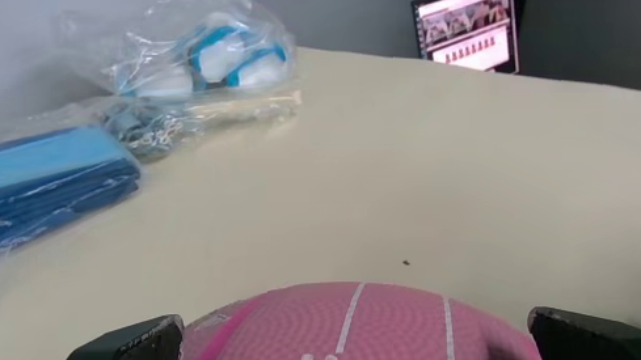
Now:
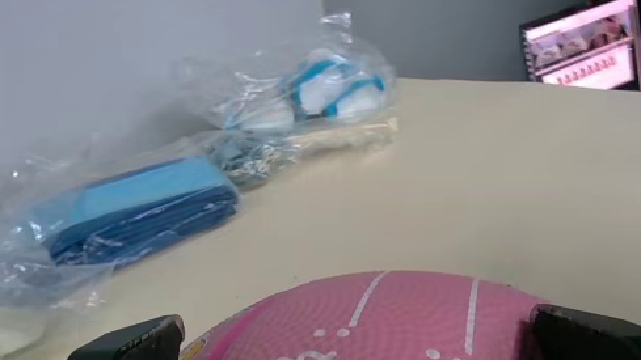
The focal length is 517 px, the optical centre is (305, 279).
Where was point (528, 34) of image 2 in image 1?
[420, 11]
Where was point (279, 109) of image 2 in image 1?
[177, 75]
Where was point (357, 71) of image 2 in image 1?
[258, 39]
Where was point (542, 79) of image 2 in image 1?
[432, 55]
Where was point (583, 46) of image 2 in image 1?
[468, 25]
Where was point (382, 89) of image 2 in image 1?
[283, 59]
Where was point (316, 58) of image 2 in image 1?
[216, 22]
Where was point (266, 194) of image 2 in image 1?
[168, 168]
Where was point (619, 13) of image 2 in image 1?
out of view
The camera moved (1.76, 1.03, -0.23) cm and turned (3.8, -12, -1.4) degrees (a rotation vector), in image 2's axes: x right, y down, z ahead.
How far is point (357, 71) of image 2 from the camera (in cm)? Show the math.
Same point in image 1: (258, 39)
Lens distortion: small
With the camera's turn undone = (258, 39) rotated by (-3.8, 12, 1.4) degrees = (372, 79)
Disparity in x = 372 - 357 = 15 px
Pixels from centre = 372 - 305 = 67 px
Depth = (focal length * move right - pixels from centre * move ahead) / disparity = (517 * 1.76 - 67 * (-0.23)) / 15 = (909.92 - (-15.41)) / 15 = 925.33 / 15 = 61.7 cm
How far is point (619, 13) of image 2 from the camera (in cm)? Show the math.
Same point in image 1: out of view, so can't triangulate
Depth by eye ~ 93.8 cm
